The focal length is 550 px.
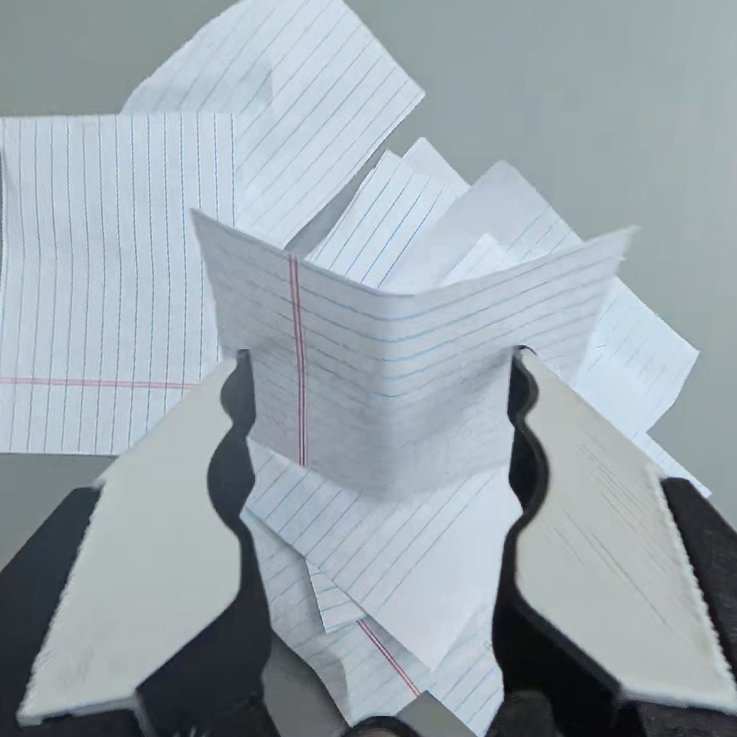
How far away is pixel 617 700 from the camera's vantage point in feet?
0.189

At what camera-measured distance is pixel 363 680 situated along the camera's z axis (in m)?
0.194

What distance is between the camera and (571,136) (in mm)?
222

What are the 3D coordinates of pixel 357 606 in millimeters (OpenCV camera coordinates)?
(-4, 86, 191)

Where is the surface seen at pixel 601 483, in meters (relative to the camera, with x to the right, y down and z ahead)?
(0.039, 0.019, 0.088)

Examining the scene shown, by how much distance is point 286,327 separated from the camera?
0.427 ft

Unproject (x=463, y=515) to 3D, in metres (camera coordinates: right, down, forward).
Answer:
(0.035, 0.055, 0.197)

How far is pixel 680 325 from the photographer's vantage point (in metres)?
0.211

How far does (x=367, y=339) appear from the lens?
121 millimetres

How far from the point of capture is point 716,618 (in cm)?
6.6

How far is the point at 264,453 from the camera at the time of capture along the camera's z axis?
0.193 m

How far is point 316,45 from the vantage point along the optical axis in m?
0.216
